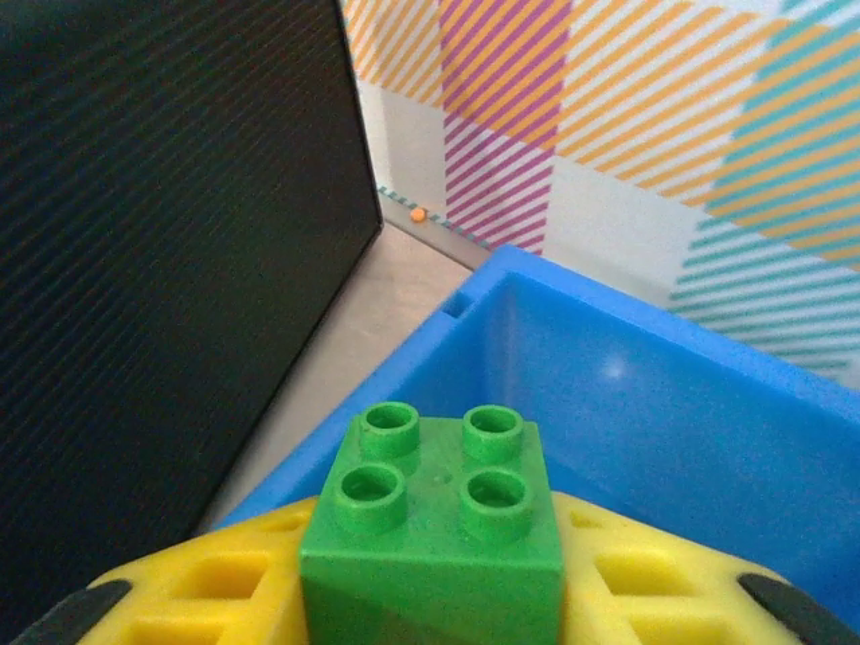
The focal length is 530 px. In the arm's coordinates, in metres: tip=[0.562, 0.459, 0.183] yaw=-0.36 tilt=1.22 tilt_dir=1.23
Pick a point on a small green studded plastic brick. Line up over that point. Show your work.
Small green studded plastic brick: at (432, 544)
Going straight down, the gripper lands at: (432, 523)
Gap right in the picture ≈ 0.001 m
Gap up in the picture ≈ -0.014 m
Picture right, in the arm's axes = (cos(yaw), sin(yaw)) = (cos(-0.36), sin(-0.36)) = (0.936, -0.352)
Picture up, in the arm's axes = (-sin(yaw), cos(yaw)) = (0.352, 0.936)
Move = gap right × picture right + gap up × picture up = 0.001 × (0.936, -0.352) + (-0.014) × (0.352, 0.936) = (-0.004, -0.013) m
New position = tip + move = (0.562, 0.459) + (-0.004, -0.013) = (0.558, 0.446) m
Length of the move = √((-0.004)² + (-0.013)²) = 0.014 m
Lined up already (within 0.02 m)? 0.014 < 0.02, so yes
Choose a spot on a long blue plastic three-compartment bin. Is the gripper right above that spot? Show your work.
Long blue plastic three-compartment bin: at (679, 429)
Going straight down, the gripper lands at: (432, 523)
Gap right in the picture ≈ 0.084 m
Gap up in the picture ≈ 0.061 m
Picture right, in the arm's axes = (cos(yaw), sin(yaw)) = (cos(-0.36), sin(-0.36)) = (0.936, -0.352)
Picture up, in the arm's axes = (-sin(yaw), cos(yaw)) = (0.352, 0.936)
Move = gap right × picture right + gap up × picture up = 0.084 × (0.936, -0.352) + 0.061 × (0.352, 0.936) = (0.100, 0.028) m
New position = tip + move = (0.562, 0.459) + (0.100, 0.028) = (0.662, 0.487) m
Length of the move = √(0.100² + 0.028²) = 0.104 m
Lined up (within 0.02 m)? 0.104 ≥ 0.02, so no
